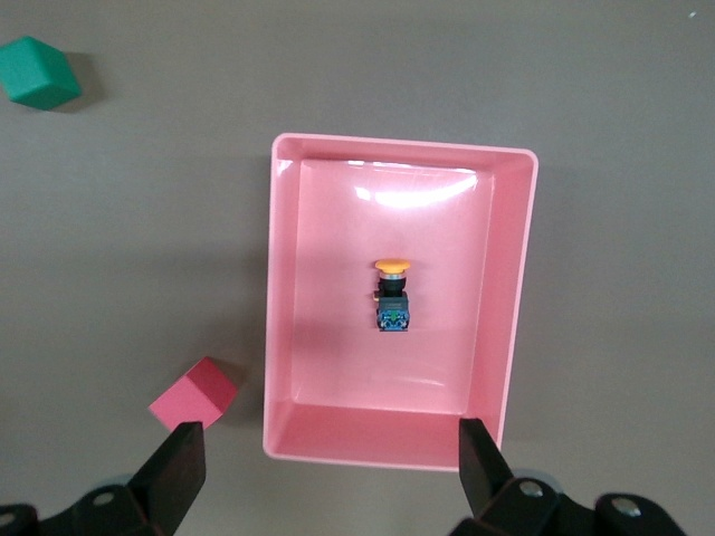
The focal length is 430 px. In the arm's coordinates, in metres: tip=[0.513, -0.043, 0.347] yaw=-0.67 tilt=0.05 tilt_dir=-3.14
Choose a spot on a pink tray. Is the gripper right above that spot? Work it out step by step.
Pink tray: pixel (361, 395)
Where the gripper would land: (360, 276)
Gap right in the picture ≈ -0.001 m
Gap up in the picture ≈ -0.149 m
Picture right, in the arm's axes = (cos(yaw), sin(yaw)) = (cos(-0.67), sin(-0.67)) = (0.784, -0.621)
Picture up, in the arm's axes = (-sin(yaw), cos(yaw)) = (0.621, 0.784)
Move = gap right * picture right + gap up * picture up = -0.001 * (0.784, -0.621) + (-0.149) * (0.621, 0.784) = (-0.093, -0.116) m
Target = tip + move = (0.513, -0.043) + (-0.093, -0.116) = (0.420, -0.159) m
Distance to move = sqrt((-0.093)^2 + (-0.116)^2) = 0.149 m
Lined up (within 0.02 m)? 0.149 >= 0.02, so no
